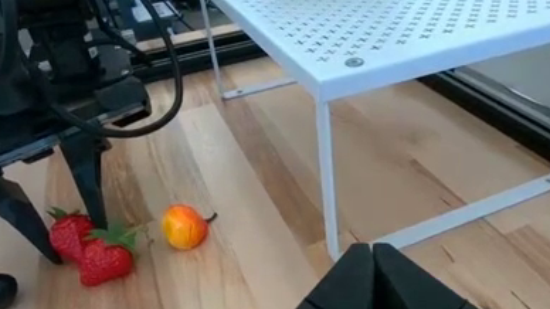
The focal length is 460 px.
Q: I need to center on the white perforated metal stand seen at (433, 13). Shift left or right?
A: right
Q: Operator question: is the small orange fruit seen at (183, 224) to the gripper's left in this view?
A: yes
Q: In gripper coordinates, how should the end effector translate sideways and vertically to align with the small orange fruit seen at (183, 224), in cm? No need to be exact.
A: 12 cm to the left, 9 cm down
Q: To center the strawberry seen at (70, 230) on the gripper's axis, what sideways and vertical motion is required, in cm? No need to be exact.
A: 19 cm to the left, 9 cm down
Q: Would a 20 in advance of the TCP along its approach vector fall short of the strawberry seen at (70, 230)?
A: no
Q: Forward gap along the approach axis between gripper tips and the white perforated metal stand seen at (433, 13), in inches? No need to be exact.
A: 9 in
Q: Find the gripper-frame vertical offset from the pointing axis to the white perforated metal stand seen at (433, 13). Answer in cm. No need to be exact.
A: 5 cm up
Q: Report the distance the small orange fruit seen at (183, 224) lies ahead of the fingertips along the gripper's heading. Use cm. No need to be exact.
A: 20 cm
